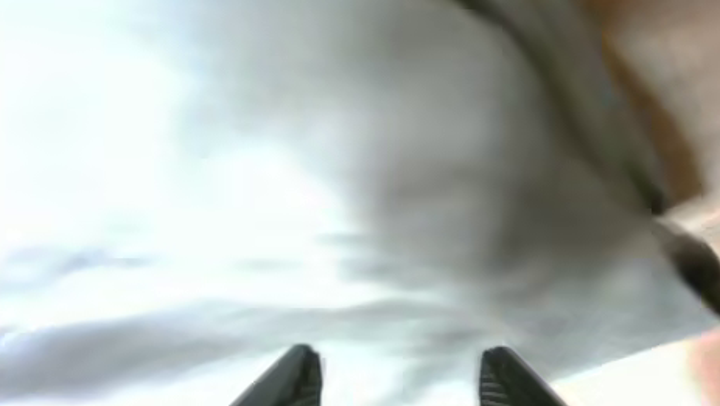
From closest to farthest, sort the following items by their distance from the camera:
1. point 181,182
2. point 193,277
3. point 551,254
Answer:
point 551,254 < point 181,182 < point 193,277

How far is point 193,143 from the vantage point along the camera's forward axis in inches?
5.36

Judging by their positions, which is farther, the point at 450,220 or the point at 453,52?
the point at 450,220

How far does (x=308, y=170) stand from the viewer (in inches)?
5.14

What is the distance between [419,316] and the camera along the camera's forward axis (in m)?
0.152

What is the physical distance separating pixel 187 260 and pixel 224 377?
2.29 inches

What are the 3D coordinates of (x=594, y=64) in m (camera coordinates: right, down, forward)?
(0.046, -0.027, 0.095)

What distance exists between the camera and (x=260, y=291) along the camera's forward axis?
0.164 m

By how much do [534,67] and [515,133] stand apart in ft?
0.050

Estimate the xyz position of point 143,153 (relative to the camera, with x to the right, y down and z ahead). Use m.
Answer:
(-0.059, -0.014, 0.143)

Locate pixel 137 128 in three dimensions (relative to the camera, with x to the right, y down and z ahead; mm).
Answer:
(-59, -20, 138)

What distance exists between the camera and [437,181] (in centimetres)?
12.1

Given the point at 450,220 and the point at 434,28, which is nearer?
the point at 434,28

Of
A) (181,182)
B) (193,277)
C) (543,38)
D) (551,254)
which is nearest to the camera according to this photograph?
(543,38)

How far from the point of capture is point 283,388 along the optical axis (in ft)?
0.247

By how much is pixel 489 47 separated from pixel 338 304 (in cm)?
9.2

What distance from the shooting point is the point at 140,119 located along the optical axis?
13.6 centimetres

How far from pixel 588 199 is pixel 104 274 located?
158 mm

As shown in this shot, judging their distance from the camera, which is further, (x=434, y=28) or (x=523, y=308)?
(x=523, y=308)

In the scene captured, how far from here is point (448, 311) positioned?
0.147m

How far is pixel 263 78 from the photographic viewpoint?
0.118m

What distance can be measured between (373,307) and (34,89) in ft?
0.365

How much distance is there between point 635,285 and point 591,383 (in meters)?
0.047
